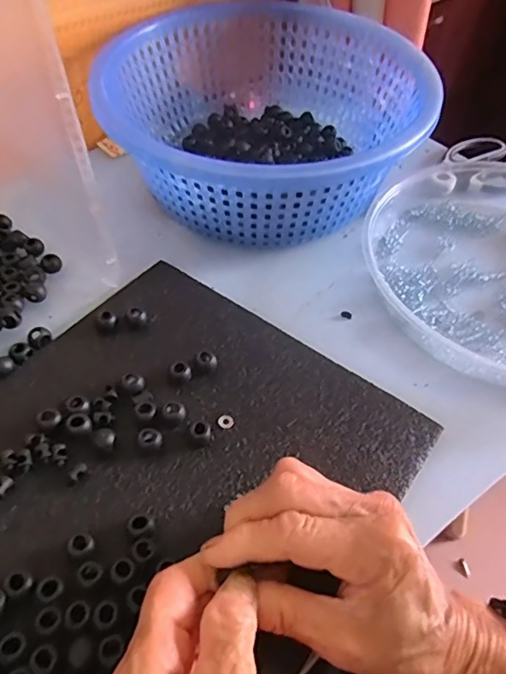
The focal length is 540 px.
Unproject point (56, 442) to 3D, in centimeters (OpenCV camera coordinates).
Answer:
(-11.7, 6.3, 32.5)

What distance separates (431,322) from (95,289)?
0.259 meters

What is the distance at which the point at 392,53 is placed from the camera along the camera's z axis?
1.615ft

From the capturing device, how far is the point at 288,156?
0.527 metres

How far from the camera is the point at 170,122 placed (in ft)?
1.805

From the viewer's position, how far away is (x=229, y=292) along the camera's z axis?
42.3 cm

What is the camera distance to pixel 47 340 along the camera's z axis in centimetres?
38.1

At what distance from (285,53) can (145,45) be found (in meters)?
0.145

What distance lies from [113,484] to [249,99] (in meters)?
0.441

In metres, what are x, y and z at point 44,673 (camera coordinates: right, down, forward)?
(-0.093, 0.150, 0.245)

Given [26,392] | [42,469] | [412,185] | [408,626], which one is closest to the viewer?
[408,626]

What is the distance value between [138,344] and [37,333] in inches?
2.85

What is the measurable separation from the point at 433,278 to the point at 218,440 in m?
0.226

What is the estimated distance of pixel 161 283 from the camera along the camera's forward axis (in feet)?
1.396

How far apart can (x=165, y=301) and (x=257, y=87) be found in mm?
299

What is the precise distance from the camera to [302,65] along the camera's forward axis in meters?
0.557

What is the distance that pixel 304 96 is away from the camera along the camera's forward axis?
1.880 feet

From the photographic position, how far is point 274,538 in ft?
0.788

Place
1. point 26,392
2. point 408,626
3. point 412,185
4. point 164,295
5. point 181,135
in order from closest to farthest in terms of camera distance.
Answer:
point 408,626 → point 26,392 → point 164,295 → point 412,185 → point 181,135

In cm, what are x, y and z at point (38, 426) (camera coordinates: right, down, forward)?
(-12.9, 5.4, 32.8)

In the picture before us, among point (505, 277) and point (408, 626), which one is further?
point (505, 277)

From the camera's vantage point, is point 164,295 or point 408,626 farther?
point 164,295

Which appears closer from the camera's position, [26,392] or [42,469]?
[42,469]
